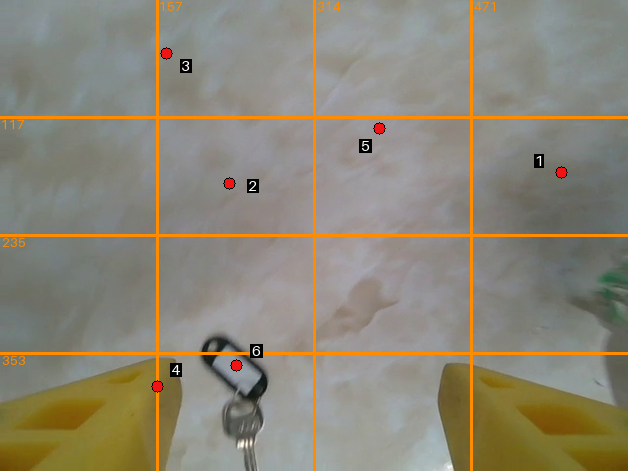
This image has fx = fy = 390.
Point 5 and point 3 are eighteen centimetres apart.
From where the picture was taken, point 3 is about thirty centimetres away.
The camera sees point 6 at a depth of twenty-five centimetres.
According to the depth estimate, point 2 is twenty-eight centimetres from the camera.
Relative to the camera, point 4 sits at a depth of eight centimetres.
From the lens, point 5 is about thirty-one centimetres away.
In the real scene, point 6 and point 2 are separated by thirteen centimetres, point to point.
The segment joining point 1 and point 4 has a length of thirty-four centimetres.
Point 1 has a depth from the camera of thirty-one centimetres.
